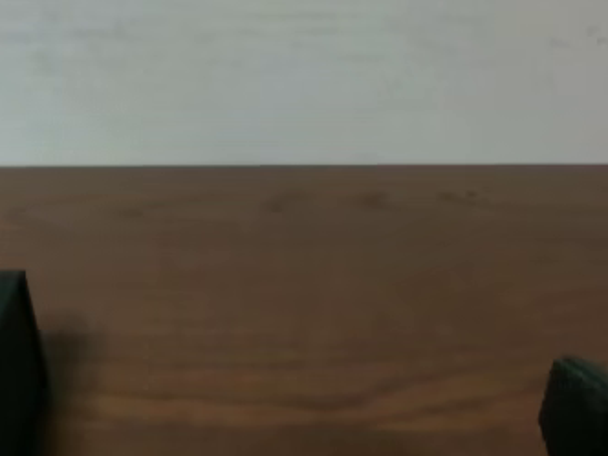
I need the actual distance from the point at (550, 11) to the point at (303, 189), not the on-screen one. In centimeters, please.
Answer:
28.8 cm
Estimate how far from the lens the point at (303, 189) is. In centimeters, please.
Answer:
58.8 cm
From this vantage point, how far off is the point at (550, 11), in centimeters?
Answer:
56.8 cm
